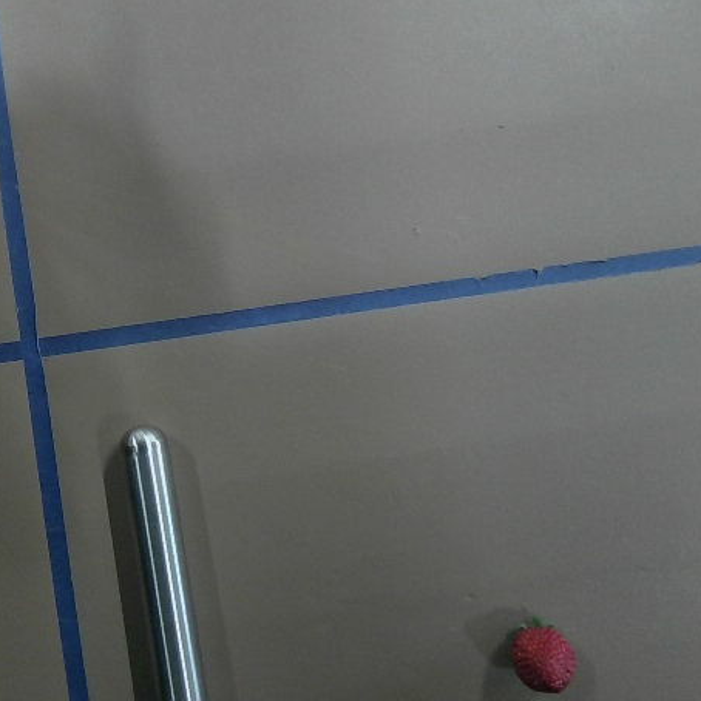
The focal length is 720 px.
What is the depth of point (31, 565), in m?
0.364
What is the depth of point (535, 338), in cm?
37.4
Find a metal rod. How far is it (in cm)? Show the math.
Location: (153, 491)
Endpoints: (144, 568), (184, 561)
Size in the image = sqrt((184 - 144)**2 + (568 - 561)**2) = 41 px
Actual size ~ 1.9 cm
Depth = focal length * actual size / size in the image = 720 * 1.9 / 41 = 33.4 cm
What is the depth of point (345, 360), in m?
0.371
